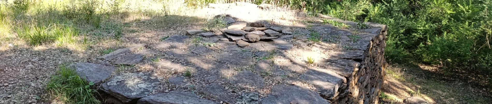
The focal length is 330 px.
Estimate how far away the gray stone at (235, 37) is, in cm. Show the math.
Edge pixels: (224, 34), (244, 37)
Physical size ≈ 29.3 cm
Size in pixels = √((244 - 224)² + (37 - 34)²) = 20 px
Distance = focal length × physical size / size in pixels = 330 × 29.3 / 20 = 483.4 cm
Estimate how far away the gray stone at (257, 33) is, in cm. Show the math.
Edge pixels: (248, 32), (265, 34)
Physical size ≈ 24.5 cm
Size in pixels = √((265 - 248)² + (34 - 32)²) = 17 px
Distance = focal length × physical size / size in pixels = 330 × 24.5 / 17 = 475.6 cm
